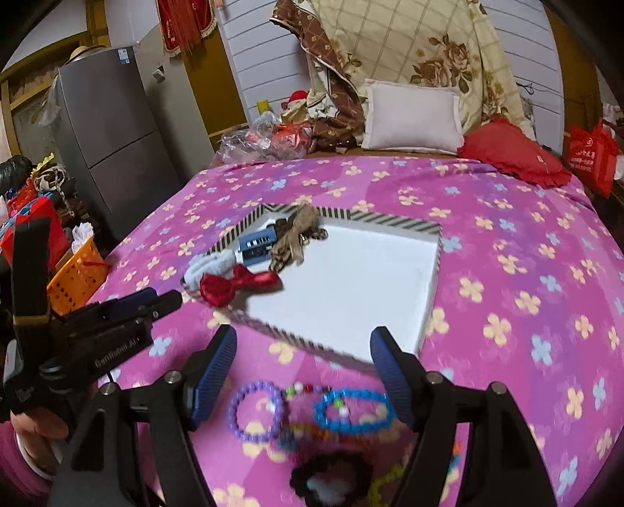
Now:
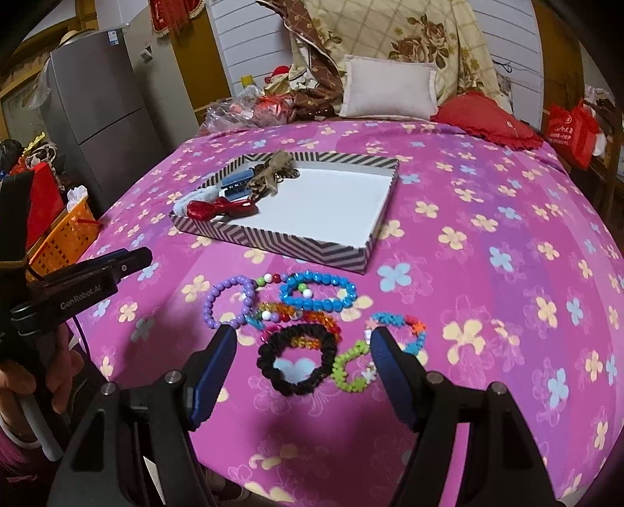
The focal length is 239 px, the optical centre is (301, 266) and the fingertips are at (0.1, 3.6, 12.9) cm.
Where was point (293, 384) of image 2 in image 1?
[326, 505]
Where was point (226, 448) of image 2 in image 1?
out of view
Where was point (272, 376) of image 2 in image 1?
[305, 495]
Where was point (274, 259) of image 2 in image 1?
[304, 361]
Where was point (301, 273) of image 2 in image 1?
[337, 390]
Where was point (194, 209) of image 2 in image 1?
[208, 288]
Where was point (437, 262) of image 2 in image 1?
[481, 365]
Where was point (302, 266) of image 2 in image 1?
[338, 373]
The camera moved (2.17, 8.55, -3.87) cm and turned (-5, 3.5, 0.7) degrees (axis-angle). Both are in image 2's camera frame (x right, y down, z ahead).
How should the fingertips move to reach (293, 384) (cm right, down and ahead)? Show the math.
In image 1: (326, 505)
Lens distortion: too large to triangulate
Depth by eye ≈ 16.9 cm
Right of the camera ≈ -0.6 cm
Down from the camera ≈ 9.1 cm
Offset = (right, down, depth) − fingertips = (-0.6, 9.1, 16.9) − (0.1, 3.6, 12.9) = (-0.7, 5.5, 4.0) cm
Between the fingers? no
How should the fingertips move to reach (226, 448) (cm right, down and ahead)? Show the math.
In image 1: out of view, so can't triangulate
Depth by eye ≈ 14.5 cm
Right of the camera ≈ -6.0 cm
Down from the camera ≈ 14.7 cm
Offset = (right, down, depth) − fingertips = (-6.0, 14.7, 14.5) − (0.1, 3.6, 12.9) = (-6.1, 11.1, 1.6) cm
Between the fingers? no
